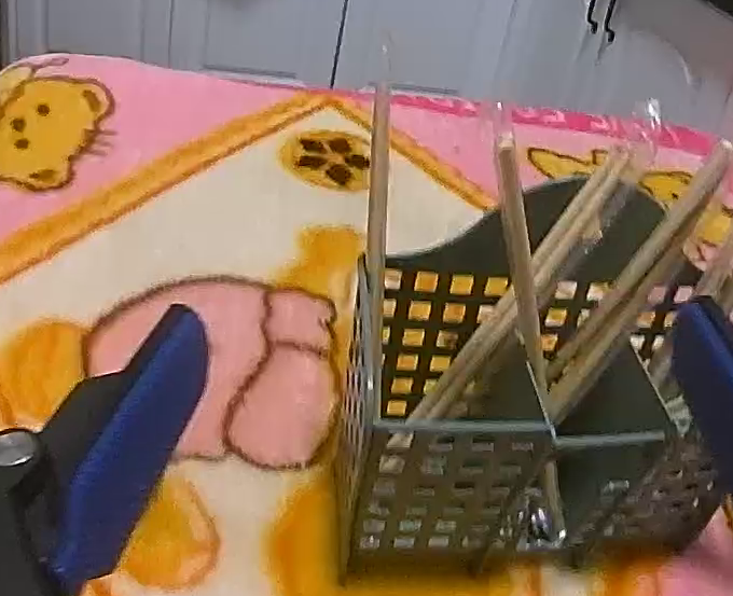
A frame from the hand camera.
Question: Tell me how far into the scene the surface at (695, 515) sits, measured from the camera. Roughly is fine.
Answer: 0.28 metres

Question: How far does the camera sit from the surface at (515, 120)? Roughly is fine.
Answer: 0.65 metres

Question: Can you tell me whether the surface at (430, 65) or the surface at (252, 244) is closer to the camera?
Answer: the surface at (252, 244)

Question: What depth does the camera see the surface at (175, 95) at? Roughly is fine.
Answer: 0.57 metres

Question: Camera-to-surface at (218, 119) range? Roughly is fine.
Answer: 0.55 metres

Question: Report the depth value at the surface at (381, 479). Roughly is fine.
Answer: 0.22 metres

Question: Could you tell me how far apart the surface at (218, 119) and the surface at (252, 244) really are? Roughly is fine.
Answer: 0.17 metres

